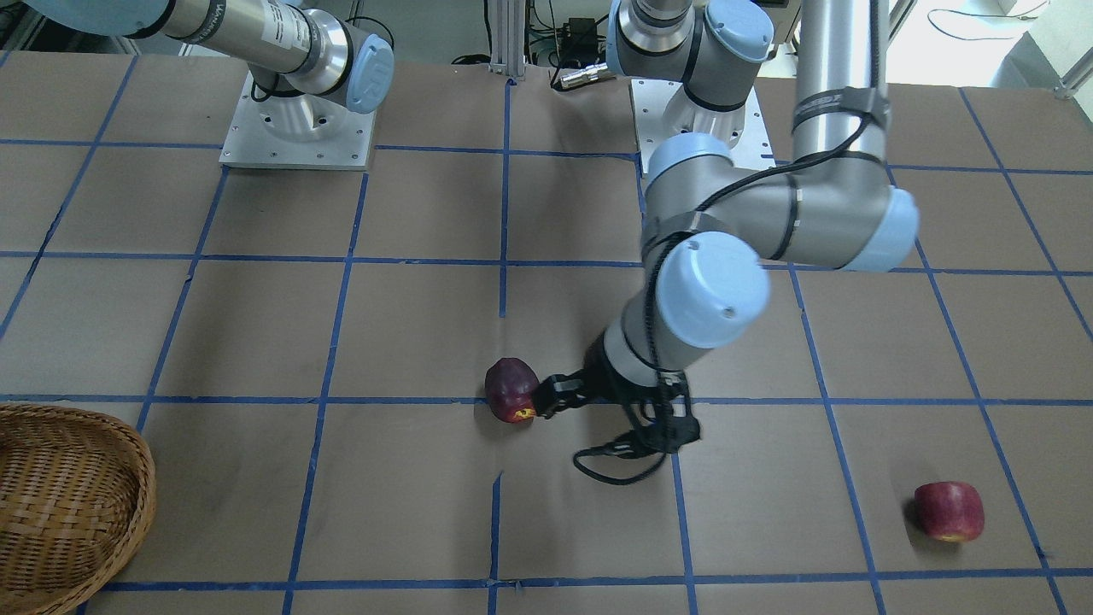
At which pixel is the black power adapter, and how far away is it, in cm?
(579, 40), 223.2 cm
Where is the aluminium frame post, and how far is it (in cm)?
(507, 16), 108.6 cm
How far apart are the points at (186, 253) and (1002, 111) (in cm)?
156.6
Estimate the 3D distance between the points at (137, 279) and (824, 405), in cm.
105.7
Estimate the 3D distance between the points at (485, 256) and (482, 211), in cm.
9.4
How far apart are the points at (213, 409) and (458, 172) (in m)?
0.542
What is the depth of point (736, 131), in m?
1.090
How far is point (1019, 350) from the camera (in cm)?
93.9
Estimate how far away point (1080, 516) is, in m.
0.808
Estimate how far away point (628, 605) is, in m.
0.727
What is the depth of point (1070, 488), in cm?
82.9
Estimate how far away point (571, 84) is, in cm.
116.3
